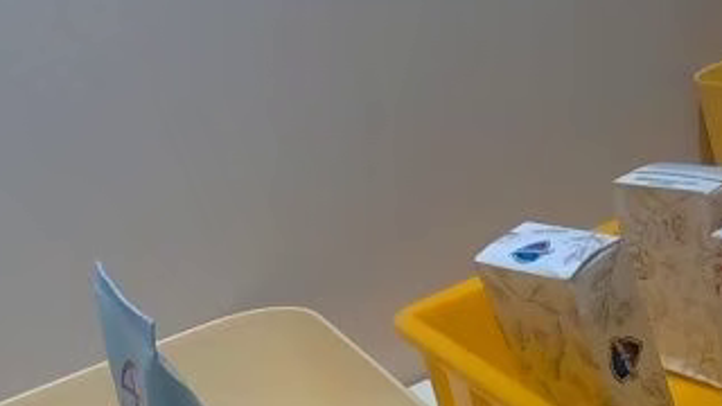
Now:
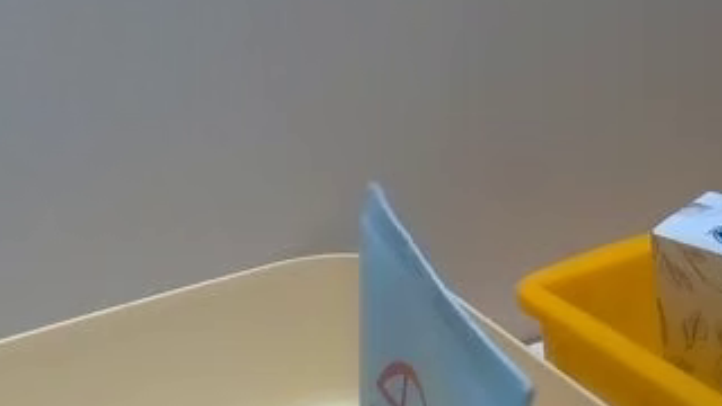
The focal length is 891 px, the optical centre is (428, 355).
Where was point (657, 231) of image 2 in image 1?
[478, 258]
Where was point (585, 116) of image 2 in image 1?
[464, 173]
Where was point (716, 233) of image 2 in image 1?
[515, 254]
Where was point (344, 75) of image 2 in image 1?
[246, 168]
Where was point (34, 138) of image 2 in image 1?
[7, 247]
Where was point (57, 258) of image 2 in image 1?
[35, 336]
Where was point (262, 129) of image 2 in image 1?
[186, 218]
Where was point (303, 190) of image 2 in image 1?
[227, 262]
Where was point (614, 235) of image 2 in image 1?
hidden
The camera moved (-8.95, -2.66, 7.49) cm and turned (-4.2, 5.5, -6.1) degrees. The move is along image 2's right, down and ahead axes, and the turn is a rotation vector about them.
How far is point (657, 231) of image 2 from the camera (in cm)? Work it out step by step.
Match in image 1: (478, 258)
Lens distortion: small
Without the rotation = (478, 258) rotated by (4.2, -5.5, 6.1) degrees = (406, 193)
Parallax in x = 406 - 657 = -251 px
Pixels from centre = 406 - 428 = -22 px
Depth = (focal length * move right - pixels from centre * move ahead) / parallax = (891 * (-8.95) - (-22) * 7.49) / (-251) = (-7974.45 - (-164.78)) / (-251) = -7809.67 / (-251) = 31.1 cm
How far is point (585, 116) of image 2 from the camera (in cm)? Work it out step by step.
Match in image 1: (464, 173)
Lens distortion: small
Without the rotation = (464, 173) rotated by (4.2, -5.5, 6.1) degrees = (401, 104)
Parallax in x = 401 - 585 = -184 px
Pixels from centre = 401 - 428 = -27 px
Depth = (focal length * move right - pixels from centre * move ahead) / parallax = (891 * (-8.95) - (-27) * 7.49) / (-184) = (-7974.45 - (-202.23)) / (-184) = -7772.22 / (-184) = 42.2 cm
